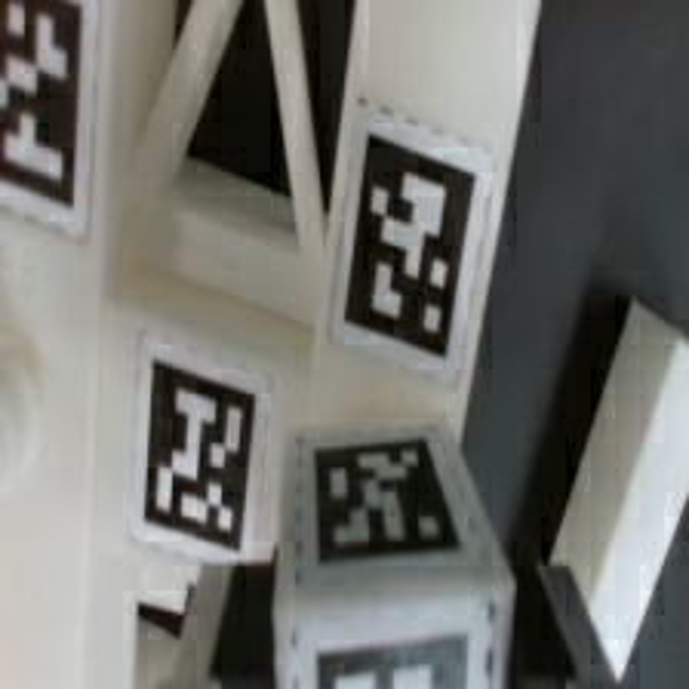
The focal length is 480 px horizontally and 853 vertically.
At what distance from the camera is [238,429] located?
0.311 feet

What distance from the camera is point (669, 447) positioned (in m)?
0.173

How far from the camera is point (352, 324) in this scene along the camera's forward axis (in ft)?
0.302

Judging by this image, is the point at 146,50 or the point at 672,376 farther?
the point at 672,376

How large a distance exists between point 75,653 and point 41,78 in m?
0.067

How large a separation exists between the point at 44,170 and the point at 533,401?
0.177m

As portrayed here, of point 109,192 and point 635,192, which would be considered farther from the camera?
point 635,192

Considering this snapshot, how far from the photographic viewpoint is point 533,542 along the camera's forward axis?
0.213 m

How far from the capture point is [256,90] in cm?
18.2

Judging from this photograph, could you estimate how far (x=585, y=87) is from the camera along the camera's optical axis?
0.182m

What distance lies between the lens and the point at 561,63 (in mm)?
180

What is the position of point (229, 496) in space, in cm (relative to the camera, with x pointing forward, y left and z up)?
(9.7, 2.4, -1.8)

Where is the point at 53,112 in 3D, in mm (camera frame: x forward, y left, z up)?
(85, 52, 22)

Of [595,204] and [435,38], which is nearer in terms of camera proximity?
[435,38]

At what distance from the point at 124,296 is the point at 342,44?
4.41 inches

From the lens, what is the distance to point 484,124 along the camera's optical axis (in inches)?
3.39

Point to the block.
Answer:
[386,509]
